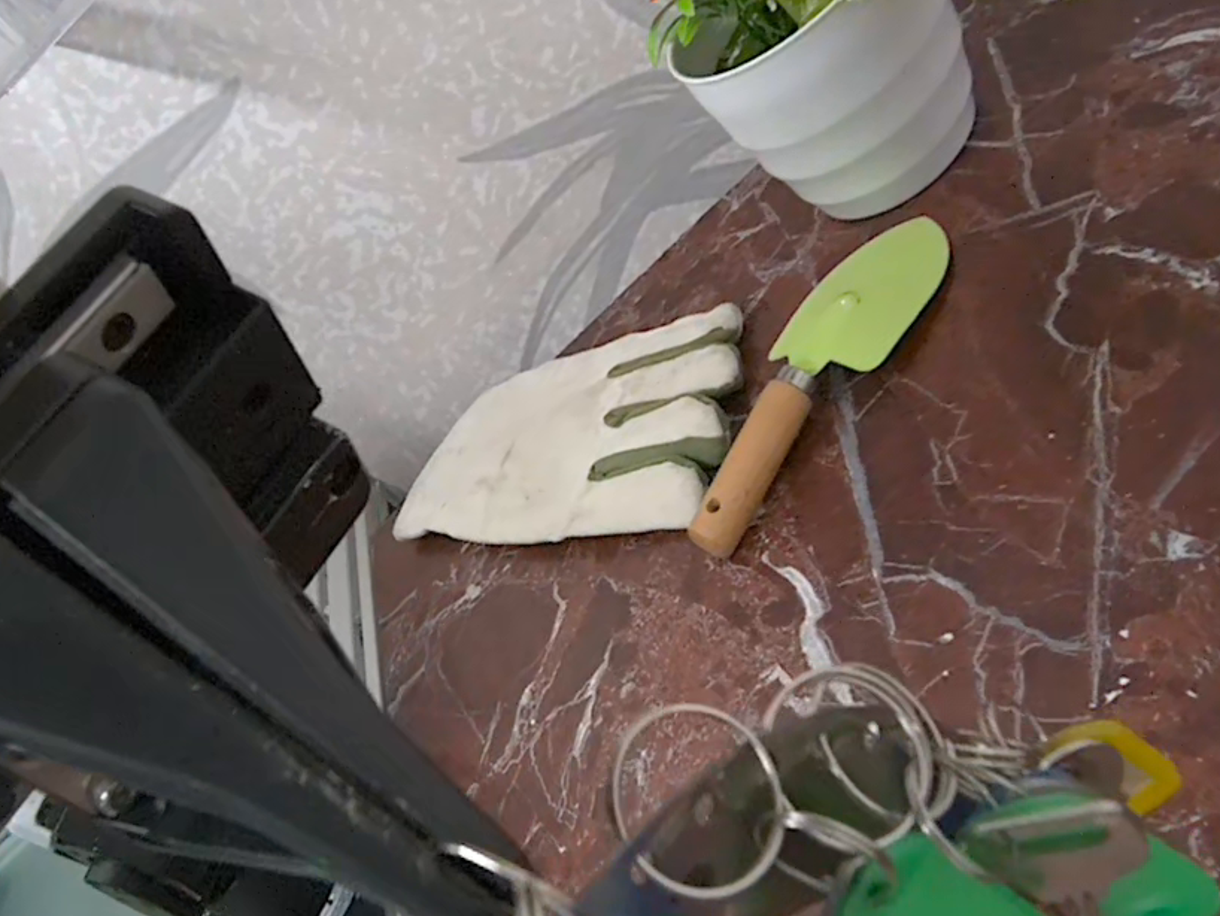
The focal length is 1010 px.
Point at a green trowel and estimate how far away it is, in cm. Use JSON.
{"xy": [871, 299], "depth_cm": 48.1}
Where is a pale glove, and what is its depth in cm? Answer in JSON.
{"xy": [583, 454], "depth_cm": 56.0}
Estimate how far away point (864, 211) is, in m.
0.524
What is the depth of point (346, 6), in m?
0.622
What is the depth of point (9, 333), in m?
0.145
